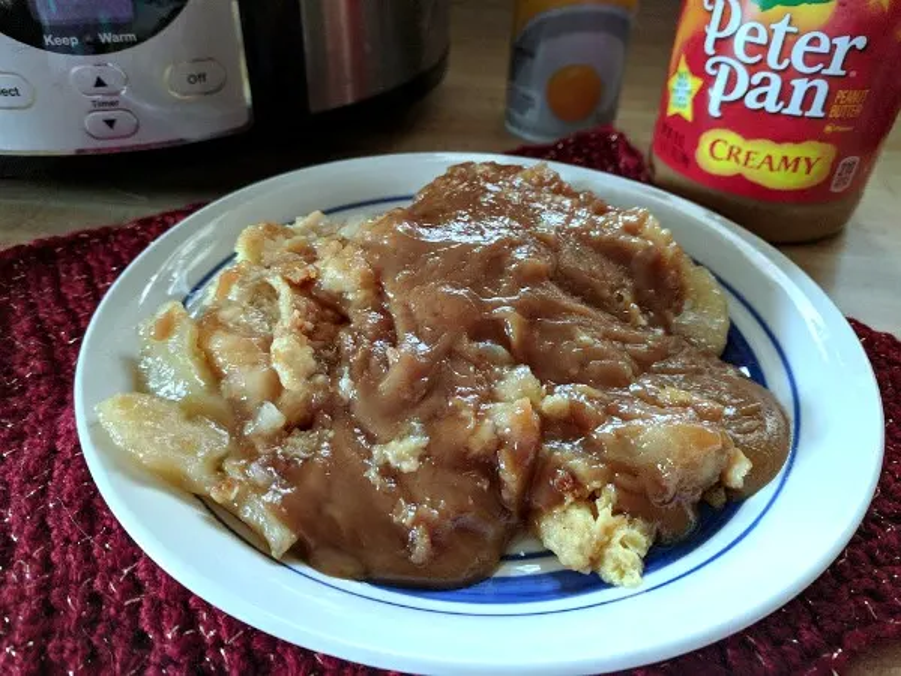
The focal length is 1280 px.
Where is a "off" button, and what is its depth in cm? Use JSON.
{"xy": [195, 78], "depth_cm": 45.2}
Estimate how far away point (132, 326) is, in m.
0.388
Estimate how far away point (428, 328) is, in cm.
36.7
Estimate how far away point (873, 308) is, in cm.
45.4
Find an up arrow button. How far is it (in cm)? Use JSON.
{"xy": [98, 80], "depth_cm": 44.2}
